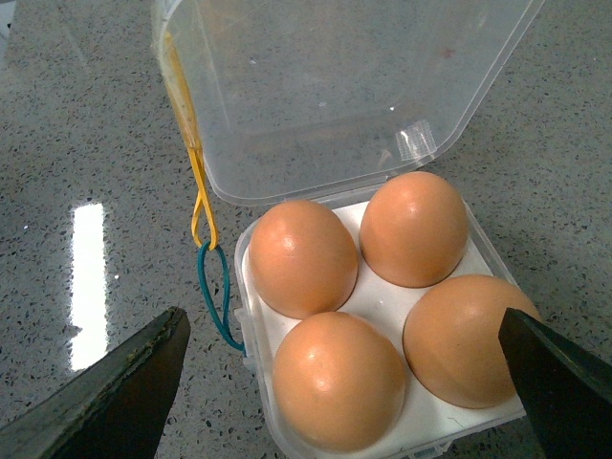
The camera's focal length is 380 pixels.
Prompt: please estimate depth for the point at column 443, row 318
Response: roughly 11.9 centimeters

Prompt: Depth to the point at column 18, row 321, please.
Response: roughly 18.2 centimeters

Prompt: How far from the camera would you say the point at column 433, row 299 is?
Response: roughly 12.7 centimeters

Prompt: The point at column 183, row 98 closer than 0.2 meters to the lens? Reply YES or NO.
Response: YES

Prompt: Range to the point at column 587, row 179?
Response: roughly 22.1 centimeters

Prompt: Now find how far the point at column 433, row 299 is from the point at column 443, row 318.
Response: roughly 0.9 centimeters

